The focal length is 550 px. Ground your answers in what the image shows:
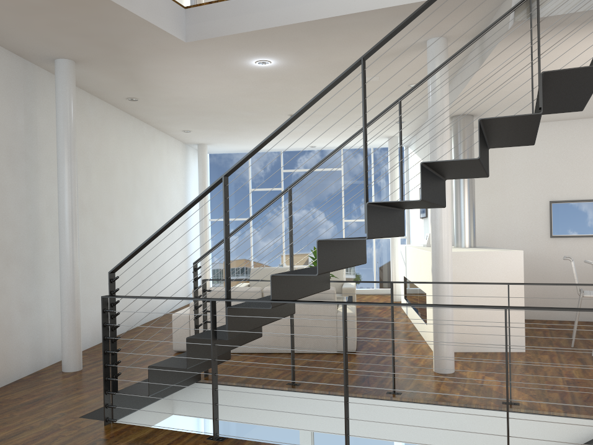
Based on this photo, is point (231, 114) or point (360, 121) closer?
point (231, 114)

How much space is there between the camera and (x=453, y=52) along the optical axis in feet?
14.1

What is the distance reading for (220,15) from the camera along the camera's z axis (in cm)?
385

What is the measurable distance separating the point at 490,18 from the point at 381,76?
137 centimetres

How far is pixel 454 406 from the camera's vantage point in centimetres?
326

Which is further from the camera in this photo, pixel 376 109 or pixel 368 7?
pixel 376 109

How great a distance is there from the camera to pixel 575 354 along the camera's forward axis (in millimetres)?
4417

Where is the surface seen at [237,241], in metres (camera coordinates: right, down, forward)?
(-1.00, 0.32, 9.31)

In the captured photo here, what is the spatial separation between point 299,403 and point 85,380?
62.2 inches

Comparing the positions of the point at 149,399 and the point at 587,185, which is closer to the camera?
the point at 149,399

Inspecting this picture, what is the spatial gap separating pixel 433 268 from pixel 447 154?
2.71 ft

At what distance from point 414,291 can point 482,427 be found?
9.46 feet

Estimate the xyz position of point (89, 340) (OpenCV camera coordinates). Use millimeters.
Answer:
(-1934, 1099, 5094)

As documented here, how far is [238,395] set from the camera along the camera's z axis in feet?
12.4

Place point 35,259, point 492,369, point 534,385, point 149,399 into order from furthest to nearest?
point 35,259, point 492,369, point 534,385, point 149,399

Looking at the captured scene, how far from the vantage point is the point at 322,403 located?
3546mm

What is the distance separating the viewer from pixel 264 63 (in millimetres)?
4459

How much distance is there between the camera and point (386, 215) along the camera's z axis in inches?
113

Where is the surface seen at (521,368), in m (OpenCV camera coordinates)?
(1.65, 1.07, 4.00)

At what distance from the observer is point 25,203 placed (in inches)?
164

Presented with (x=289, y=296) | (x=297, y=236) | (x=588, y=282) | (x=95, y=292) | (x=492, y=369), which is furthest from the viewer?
(x=297, y=236)

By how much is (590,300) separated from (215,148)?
5648mm

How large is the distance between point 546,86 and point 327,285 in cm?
170
